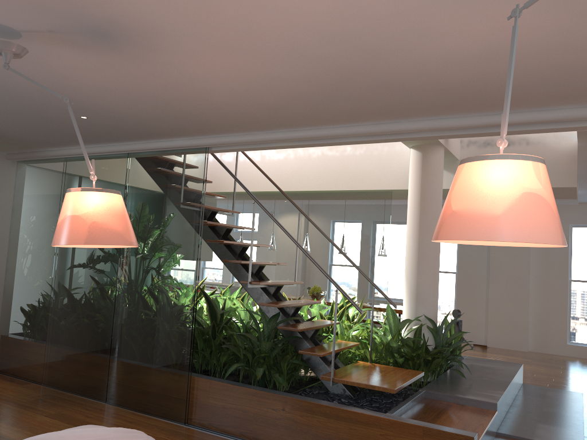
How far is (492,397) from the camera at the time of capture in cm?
416

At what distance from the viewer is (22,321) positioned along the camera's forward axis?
17.4ft

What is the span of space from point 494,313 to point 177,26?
8.84 metres

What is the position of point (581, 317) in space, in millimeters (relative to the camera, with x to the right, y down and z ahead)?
(5087, 1726, 8977)

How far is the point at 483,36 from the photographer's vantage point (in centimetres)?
209

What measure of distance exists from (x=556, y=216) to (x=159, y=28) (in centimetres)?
174

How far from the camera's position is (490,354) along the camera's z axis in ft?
28.3

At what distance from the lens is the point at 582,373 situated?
739 centimetres

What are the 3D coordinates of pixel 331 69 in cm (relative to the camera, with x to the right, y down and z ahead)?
(19, -75, 254)

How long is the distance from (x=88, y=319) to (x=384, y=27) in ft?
12.9

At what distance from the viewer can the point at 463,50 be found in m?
2.23

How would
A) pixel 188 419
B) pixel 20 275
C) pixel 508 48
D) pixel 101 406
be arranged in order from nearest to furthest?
1. pixel 508 48
2. pixel 188 419
3. pixel 101 406
4. pixel 20 275

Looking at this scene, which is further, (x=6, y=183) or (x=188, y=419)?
(x=6, y=183)

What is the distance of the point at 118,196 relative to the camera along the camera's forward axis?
218 centimetres

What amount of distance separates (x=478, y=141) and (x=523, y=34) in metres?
3.57

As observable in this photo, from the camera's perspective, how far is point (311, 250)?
6.47 m

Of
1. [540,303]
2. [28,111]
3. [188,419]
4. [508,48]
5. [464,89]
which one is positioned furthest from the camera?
[540,303]

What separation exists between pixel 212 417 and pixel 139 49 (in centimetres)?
289

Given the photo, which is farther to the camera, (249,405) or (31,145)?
(31,145)

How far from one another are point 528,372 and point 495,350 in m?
1.91

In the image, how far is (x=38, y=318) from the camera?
5.19m

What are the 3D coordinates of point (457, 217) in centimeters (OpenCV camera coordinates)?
(44, -1, 136)

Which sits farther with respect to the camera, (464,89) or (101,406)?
(101,406)
